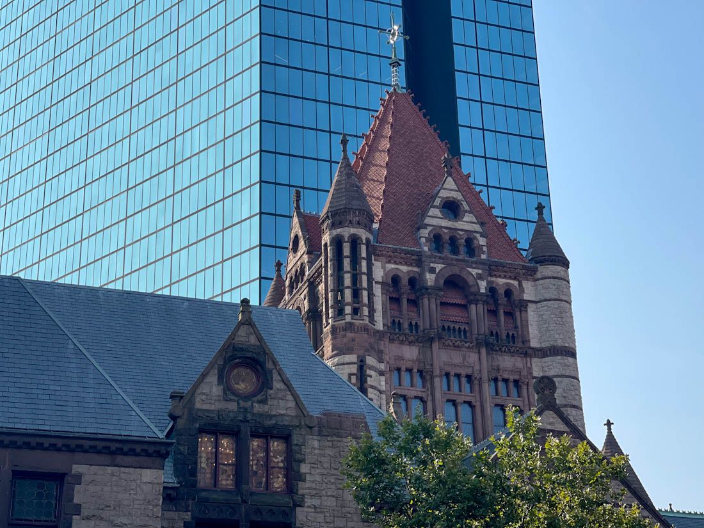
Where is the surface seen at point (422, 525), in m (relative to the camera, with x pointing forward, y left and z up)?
(31.25, -1.67, -6.16)

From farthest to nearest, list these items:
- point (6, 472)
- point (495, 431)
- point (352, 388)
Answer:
1. point (495, 431)
2. point (352, 388)
3. point (6, 472)

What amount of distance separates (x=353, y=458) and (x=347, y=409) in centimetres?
383

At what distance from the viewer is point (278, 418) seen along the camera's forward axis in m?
34.0

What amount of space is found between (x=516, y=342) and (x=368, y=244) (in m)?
9.40

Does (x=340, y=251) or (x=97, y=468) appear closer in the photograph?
(x=97, y=468)

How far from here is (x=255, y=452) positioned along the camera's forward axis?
111 feet

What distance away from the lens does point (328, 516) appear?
110ft

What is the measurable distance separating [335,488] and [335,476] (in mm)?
327

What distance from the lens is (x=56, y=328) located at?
116 ft

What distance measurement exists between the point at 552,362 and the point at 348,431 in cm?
3533

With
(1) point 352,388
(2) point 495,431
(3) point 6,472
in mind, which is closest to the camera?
(3) point 6,472

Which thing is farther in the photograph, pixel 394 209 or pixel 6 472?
pixel 394 209

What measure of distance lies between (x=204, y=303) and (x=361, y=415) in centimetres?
697

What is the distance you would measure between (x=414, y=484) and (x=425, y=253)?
36.9 meters

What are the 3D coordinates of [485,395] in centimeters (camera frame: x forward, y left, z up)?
(6556, -661, -650)

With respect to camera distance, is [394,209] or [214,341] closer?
[214,341]

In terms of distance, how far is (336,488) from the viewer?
34.0 m

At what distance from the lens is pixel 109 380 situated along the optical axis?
1330 inches

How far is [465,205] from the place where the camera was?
72.2m

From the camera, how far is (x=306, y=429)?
34281 mm

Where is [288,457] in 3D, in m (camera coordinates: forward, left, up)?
(34.00, 1.62, -4.98)

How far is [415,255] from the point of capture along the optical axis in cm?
6825
